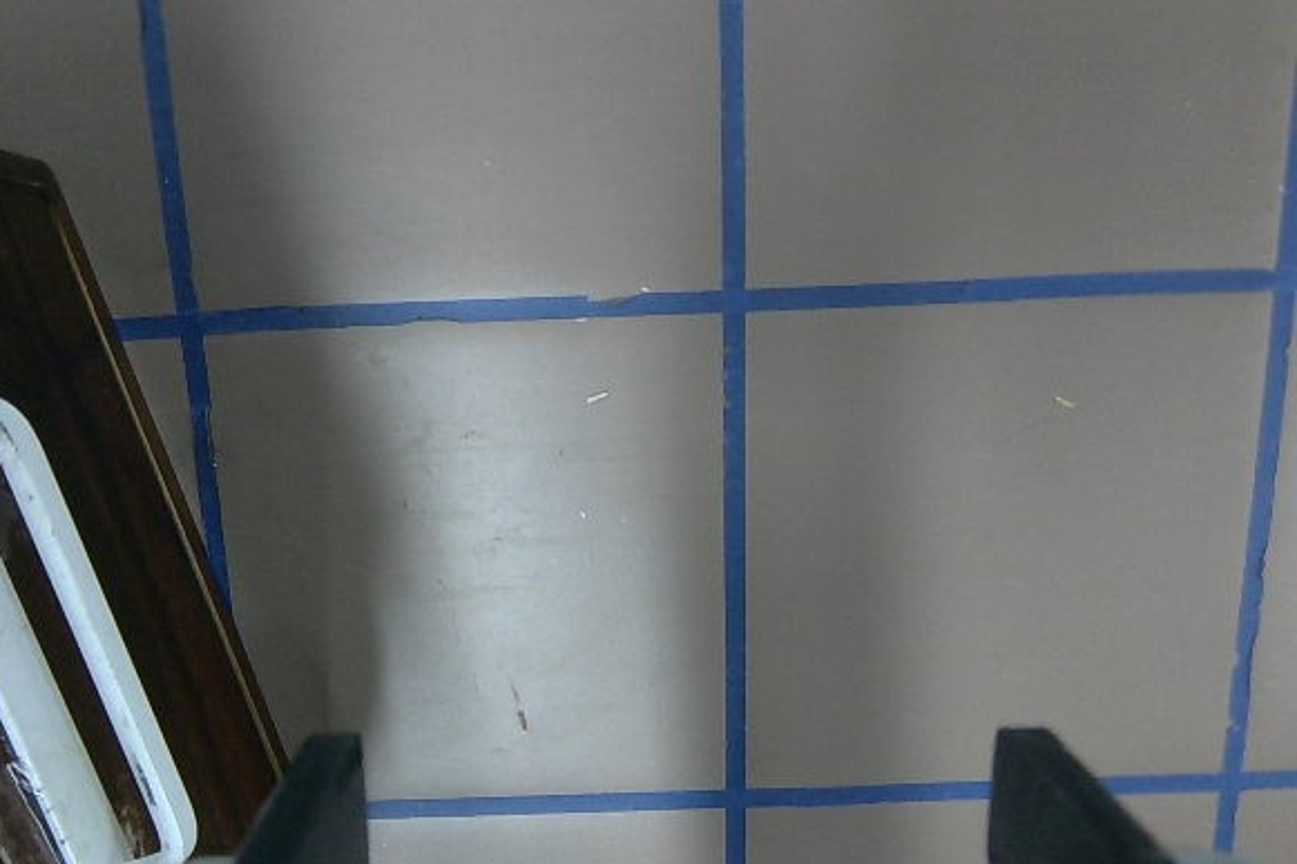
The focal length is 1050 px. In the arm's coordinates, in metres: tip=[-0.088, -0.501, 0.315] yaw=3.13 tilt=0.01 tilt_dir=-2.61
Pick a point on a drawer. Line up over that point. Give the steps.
Drawer: pixel (3, 304)
Going straight down, the gripper lands at: (635, 449)
Offset right in the image ≈ -0.228 m
Offset up in the image ≈ 0.069 m
Image right, in the arm's axes = (cos(yaw), sin(yaw)) = (cos(3.13), sin(3.13)) = (-1.000, 0.012)
Image up, in the arm's axes = (-sin(yaw), cos(yaw)) = (-0.012, -1.000)
Move = offset right × image right + offset up × image up = -0.228 × (-1.000, 0.012) + 0.069 × (-0.012, -1.000) = (0.227, -0.072) m
New position = tip + move = (-0.088, -0.501) + (0.227, -0.072) = (0.139, -0.573) m
Distance to move = √(0.227² + (-0.072)²) = 0.238 m
Already lined up (within 0.02 m)? 0.238 ≥ 0.02, so no
